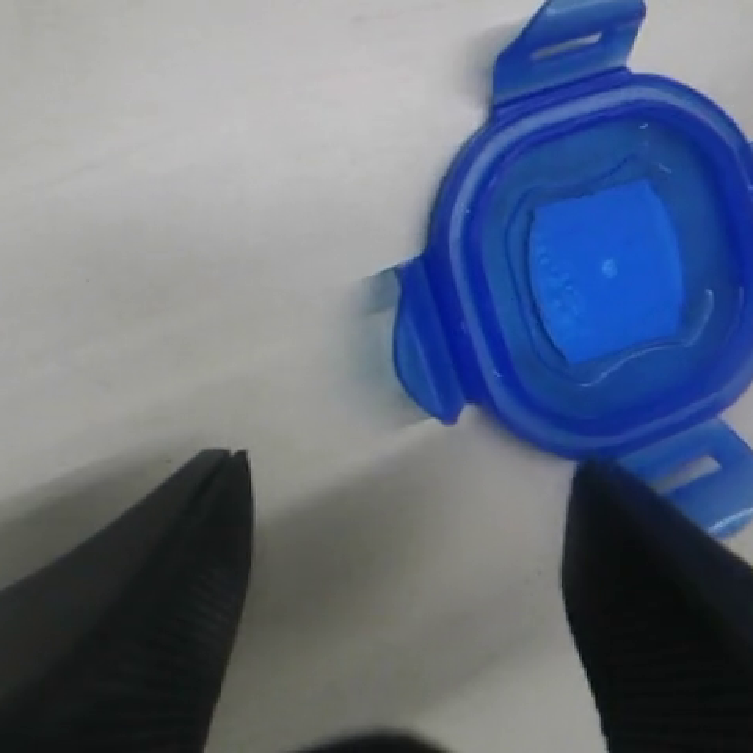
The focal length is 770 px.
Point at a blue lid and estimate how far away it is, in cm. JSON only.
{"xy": [590, 297], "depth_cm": 16.1}
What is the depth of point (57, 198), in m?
0.14
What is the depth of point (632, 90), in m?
0.16
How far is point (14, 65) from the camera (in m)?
0.14
